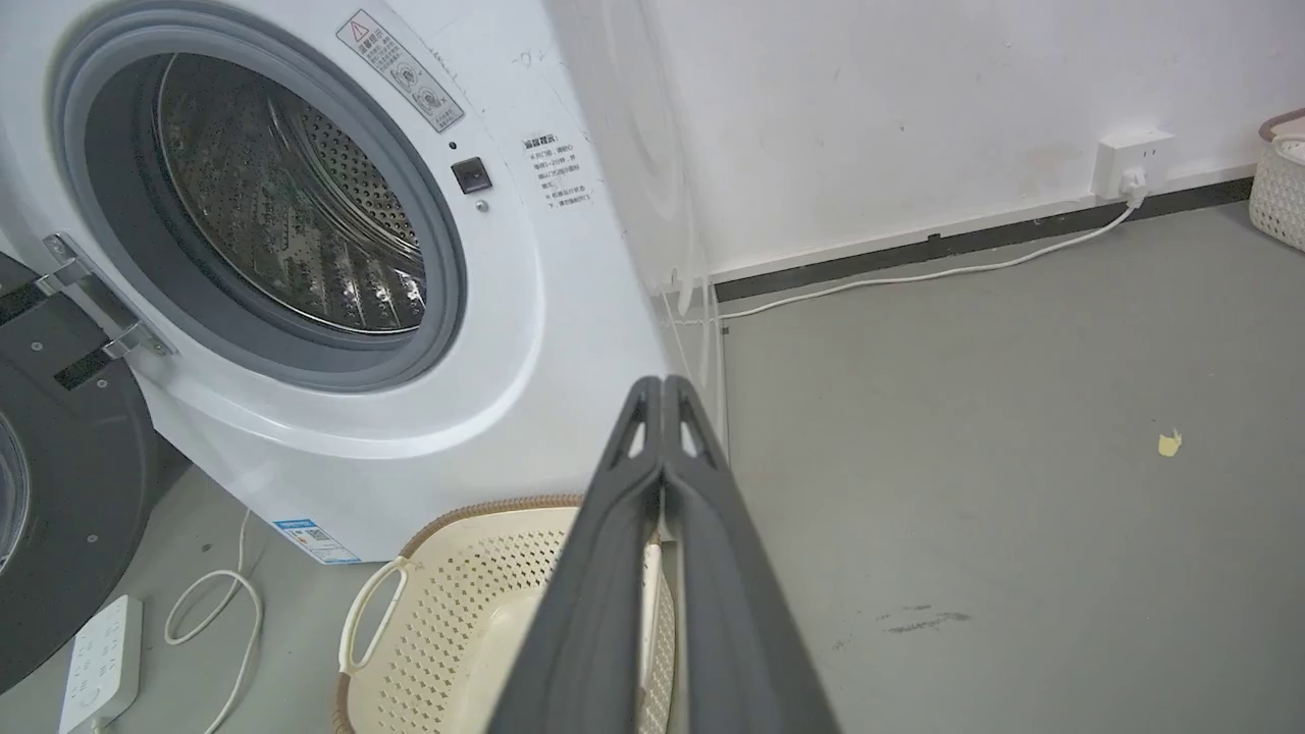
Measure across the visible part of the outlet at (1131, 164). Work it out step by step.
True size ≈ 10.8 cm
Edges: (1095, 164), (1169, 164)
Size in pixels = 1169 − 1095 = 74 px
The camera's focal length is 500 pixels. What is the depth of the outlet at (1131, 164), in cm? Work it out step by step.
Depth = focal length × true size ÷ size in pixels = 500 × 10.8 ÷ 74 = 73.0 cm
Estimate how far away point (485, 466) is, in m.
0.526
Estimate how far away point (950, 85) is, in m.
0.724
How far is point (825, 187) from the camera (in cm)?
82.7
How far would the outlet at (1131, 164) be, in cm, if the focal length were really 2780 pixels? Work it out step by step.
Depth = focal length × true size ÷ size in pixels = 2780 × 10.8 ÷ 74 = 405.7 cm
